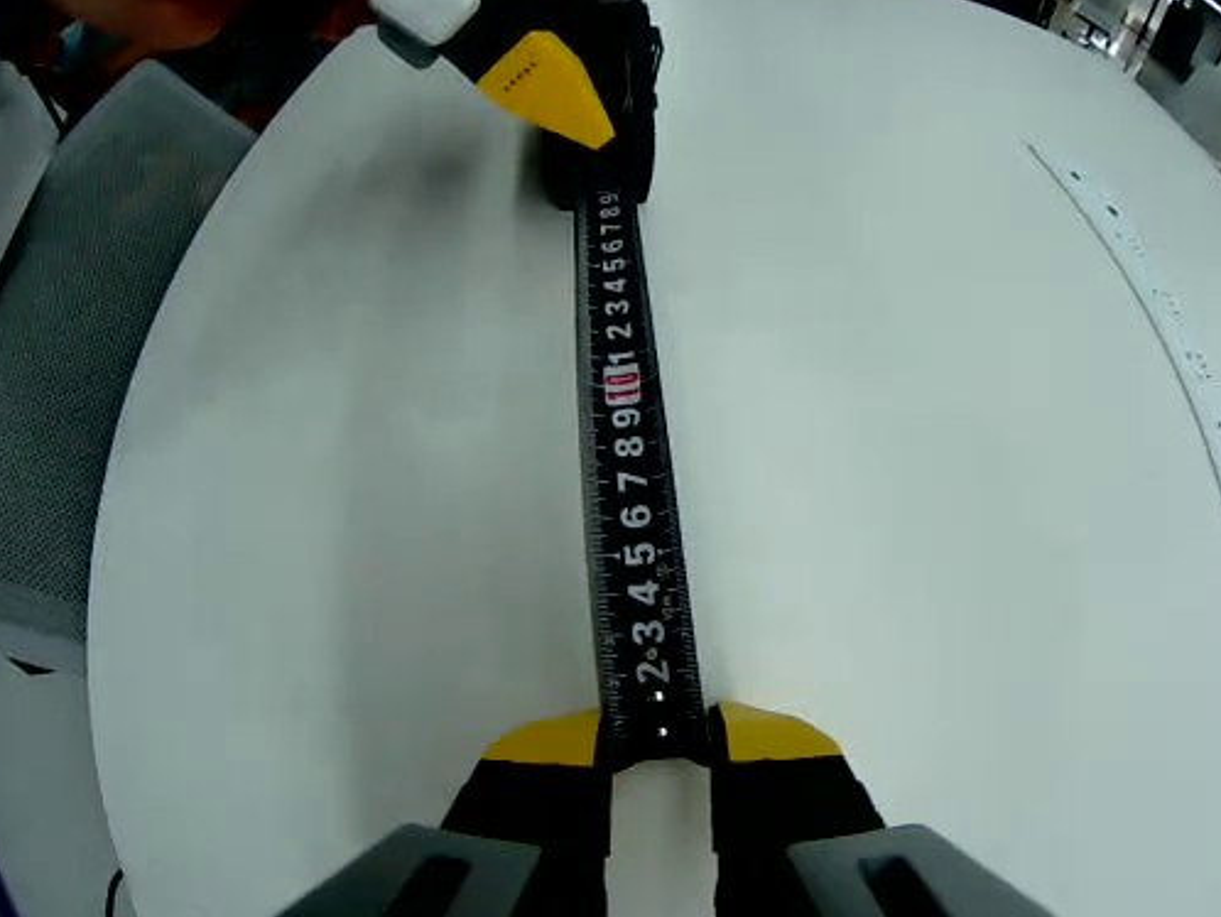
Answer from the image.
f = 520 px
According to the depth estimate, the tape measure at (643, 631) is 0.118 metres from the camera.
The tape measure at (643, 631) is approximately 0.023 metres in width.
